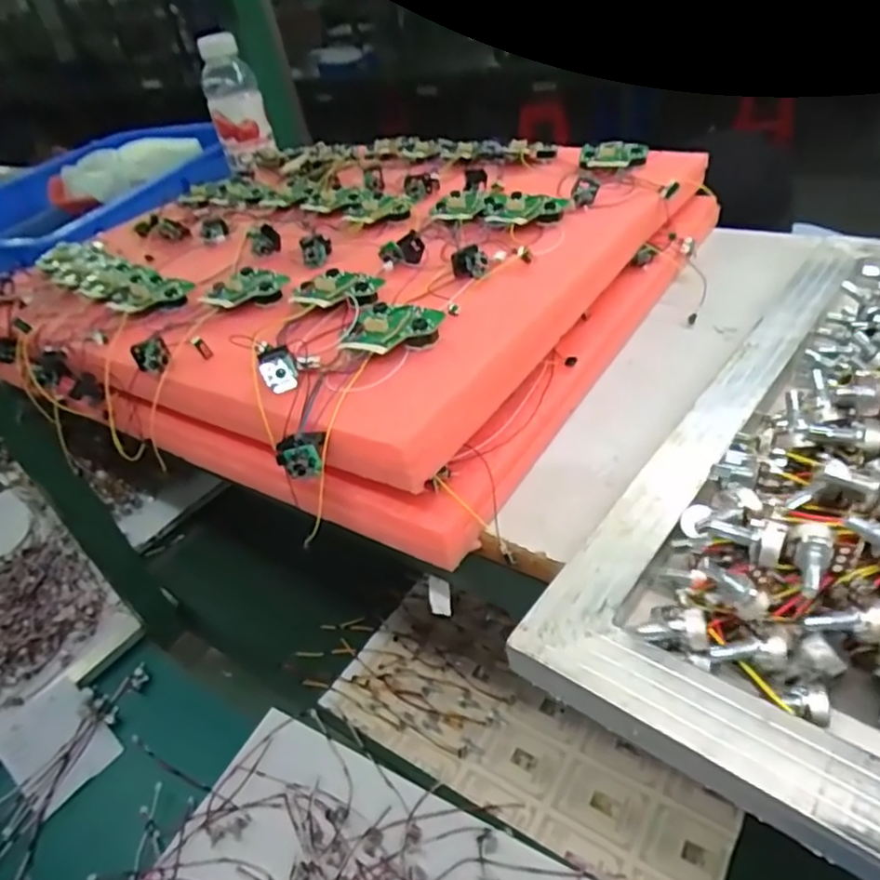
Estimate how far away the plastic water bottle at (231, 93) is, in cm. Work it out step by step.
Edges: (207, 34), (250, 162)
Actual span ≈ 15.3 cm
Apparent span = √((250 - 207)² + (162 - 34)²) = 135 px
Focal length ≈ 650 px
Depth = focal length · actual span / apparent span = 650 · 15.3 / 135 = 73.7 cm
